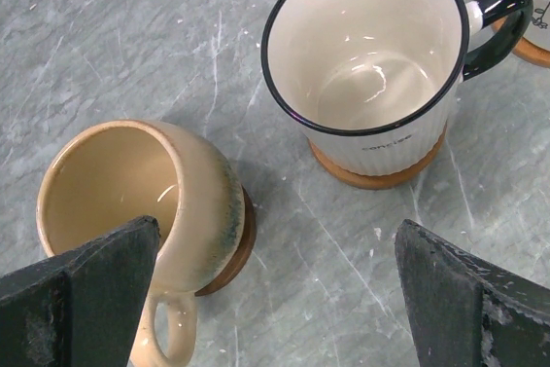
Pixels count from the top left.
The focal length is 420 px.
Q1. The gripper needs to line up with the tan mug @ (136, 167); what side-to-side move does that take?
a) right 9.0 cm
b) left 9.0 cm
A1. b) left 9.0 cm

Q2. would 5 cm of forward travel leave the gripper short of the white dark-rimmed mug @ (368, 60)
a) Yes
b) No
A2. a) Yes

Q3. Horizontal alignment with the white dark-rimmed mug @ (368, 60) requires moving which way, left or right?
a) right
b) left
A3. a) right

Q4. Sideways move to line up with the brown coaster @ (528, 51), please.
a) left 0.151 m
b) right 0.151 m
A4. b) right 0.151 m

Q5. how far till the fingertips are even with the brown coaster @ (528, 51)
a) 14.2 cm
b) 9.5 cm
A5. a) 14.2 cm

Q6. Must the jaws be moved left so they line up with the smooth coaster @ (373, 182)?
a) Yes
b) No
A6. b) No

